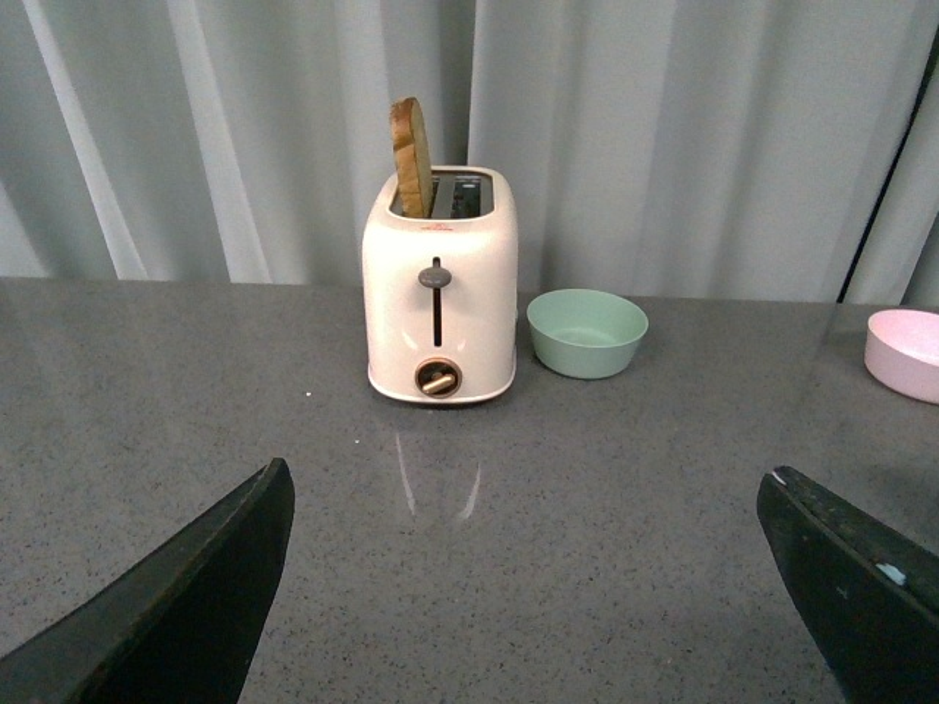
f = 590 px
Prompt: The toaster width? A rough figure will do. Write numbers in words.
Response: twelve centimetres

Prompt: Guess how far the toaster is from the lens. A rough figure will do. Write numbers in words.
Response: forty-three centimetres

